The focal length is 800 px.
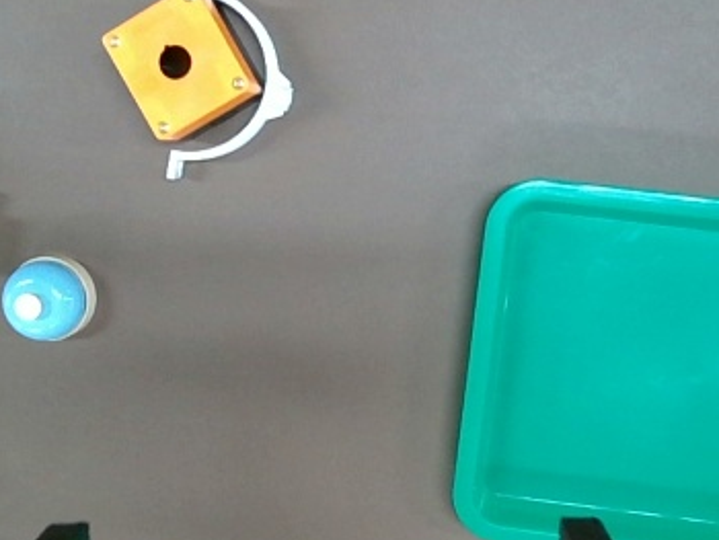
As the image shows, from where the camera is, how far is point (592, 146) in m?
0.552

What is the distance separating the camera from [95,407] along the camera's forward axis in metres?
0.623

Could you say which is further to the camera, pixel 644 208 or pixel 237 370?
pixel 237 370

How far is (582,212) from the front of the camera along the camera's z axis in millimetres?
555

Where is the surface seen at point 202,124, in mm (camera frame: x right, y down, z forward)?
(-108, -100, 546)

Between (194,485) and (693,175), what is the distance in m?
0.437

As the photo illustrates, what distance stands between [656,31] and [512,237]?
172 mm

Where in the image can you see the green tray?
[703, 538]

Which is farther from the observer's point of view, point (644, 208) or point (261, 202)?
point (261, 202)

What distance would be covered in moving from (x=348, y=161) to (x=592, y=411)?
0.837 feet

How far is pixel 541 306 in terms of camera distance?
57.3cm

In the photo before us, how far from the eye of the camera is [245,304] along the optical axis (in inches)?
23.49

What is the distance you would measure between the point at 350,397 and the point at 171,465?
15.1 cm

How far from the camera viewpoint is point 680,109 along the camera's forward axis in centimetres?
54.2

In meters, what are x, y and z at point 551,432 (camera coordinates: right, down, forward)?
(0.141, 0.119, 0.586)

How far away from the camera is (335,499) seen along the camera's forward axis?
24.13 inches

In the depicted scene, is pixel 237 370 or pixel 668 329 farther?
pixel 237 370

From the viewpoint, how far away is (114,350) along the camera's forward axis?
0.614m
